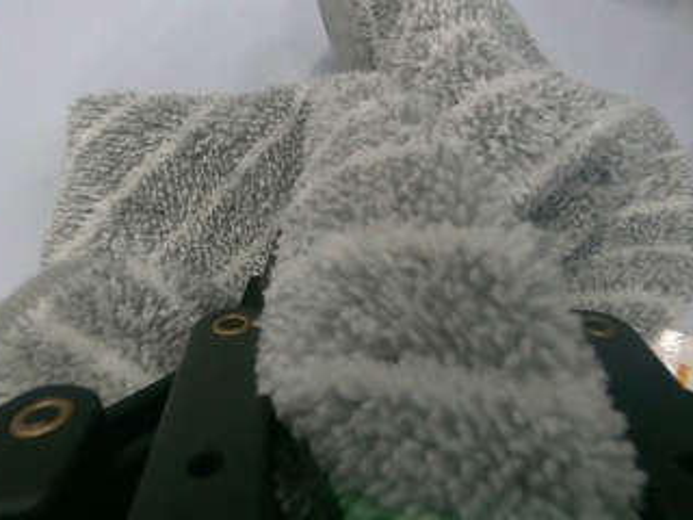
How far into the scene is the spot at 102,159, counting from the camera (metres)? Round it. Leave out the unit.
0.11
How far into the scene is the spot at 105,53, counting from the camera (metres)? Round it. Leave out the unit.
0.15
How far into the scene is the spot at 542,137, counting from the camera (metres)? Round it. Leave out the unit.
0.10
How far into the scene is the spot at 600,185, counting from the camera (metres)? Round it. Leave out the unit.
0.10
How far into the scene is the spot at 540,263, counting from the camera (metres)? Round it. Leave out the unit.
0.06
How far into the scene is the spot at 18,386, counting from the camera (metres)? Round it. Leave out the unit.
0.09
